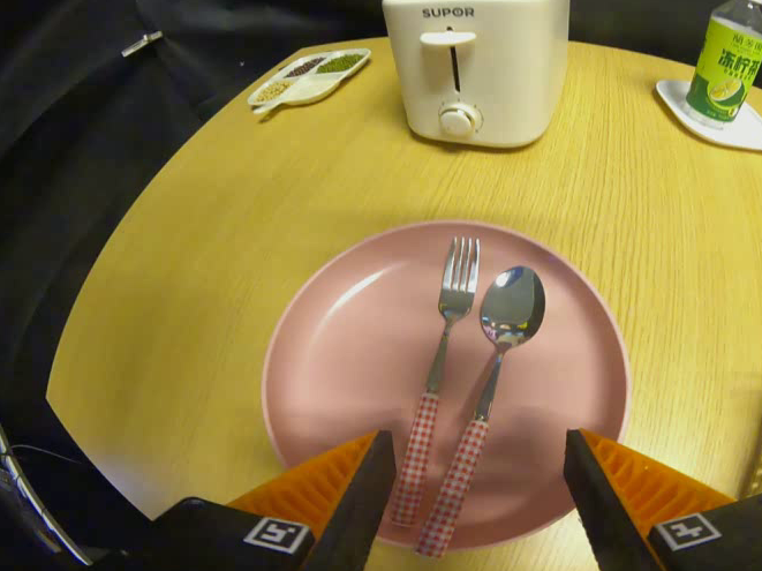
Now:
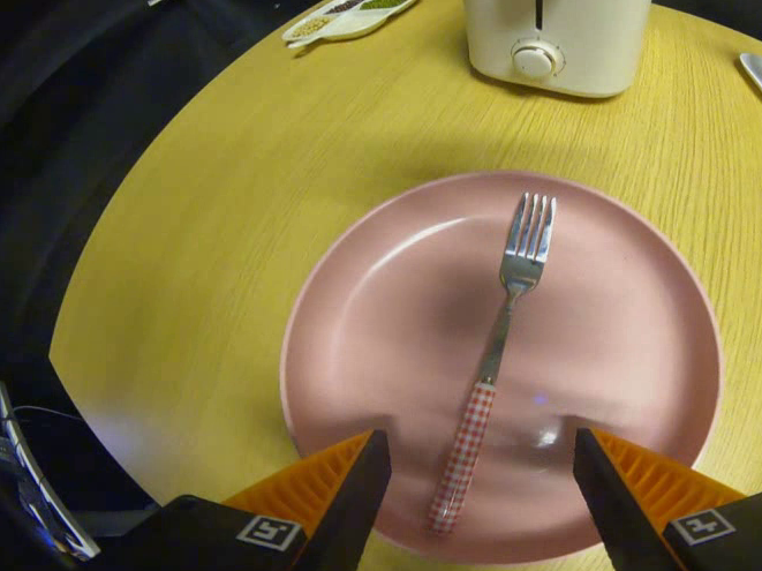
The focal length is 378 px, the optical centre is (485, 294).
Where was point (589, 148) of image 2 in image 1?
[509, 192]
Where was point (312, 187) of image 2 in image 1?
[281, 241]
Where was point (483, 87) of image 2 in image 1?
[420, 146]
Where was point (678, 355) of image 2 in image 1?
[590, 356]
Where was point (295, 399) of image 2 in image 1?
[277, 421]
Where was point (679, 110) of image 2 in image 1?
[592, 147]
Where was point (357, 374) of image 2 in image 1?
[328, 397]
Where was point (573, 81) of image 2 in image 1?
[493, 134]
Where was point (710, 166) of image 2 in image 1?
[619, 194]
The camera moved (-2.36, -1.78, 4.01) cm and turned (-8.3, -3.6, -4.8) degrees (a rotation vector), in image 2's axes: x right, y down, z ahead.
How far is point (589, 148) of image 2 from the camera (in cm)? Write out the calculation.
In image 1: (509, 192)
Lens distortion: too large to triangulate
Depth ≈ 22.2 cm
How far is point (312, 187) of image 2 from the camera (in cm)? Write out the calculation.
In image 1: (281, 241)
Lens distortion: too large to triangulate
Depth ≈ 23.1 cm
